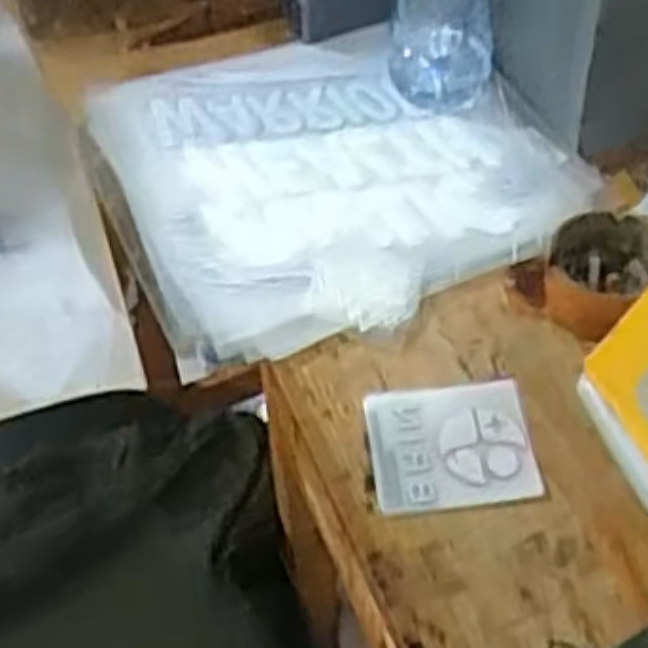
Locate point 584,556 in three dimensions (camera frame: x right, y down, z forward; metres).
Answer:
(0.150, 0.133, 0.641)

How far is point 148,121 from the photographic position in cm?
91.3

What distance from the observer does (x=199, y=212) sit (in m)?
0.831

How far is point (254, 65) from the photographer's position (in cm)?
95.1

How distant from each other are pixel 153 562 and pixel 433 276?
16.88 inches

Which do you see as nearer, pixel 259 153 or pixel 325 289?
pixel 325 289

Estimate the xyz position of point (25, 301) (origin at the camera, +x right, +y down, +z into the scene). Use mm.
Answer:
(-498, -40, 1902)

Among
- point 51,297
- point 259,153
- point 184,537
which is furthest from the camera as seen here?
point 51,297

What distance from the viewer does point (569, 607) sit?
641mm

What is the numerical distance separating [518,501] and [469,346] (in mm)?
115

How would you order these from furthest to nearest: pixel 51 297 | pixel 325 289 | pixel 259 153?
pixel 51 297
pixel 259 153
pixel 325 289

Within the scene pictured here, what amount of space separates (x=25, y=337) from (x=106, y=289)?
0.187m

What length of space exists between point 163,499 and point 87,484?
72 mm

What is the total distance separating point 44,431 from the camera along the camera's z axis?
3.783ft

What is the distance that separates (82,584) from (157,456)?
133 millimetres

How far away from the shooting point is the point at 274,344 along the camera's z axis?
2.498 ft

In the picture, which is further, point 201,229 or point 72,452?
point 72,452

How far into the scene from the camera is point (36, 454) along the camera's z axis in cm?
110.8

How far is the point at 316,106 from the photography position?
91.2 centimetres

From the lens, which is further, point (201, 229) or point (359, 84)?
point (359, 84)

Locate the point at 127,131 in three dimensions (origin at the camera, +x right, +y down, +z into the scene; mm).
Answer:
(-161, -159, 923)

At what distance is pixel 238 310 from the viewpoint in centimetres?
77.7

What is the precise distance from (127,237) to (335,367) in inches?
7.78
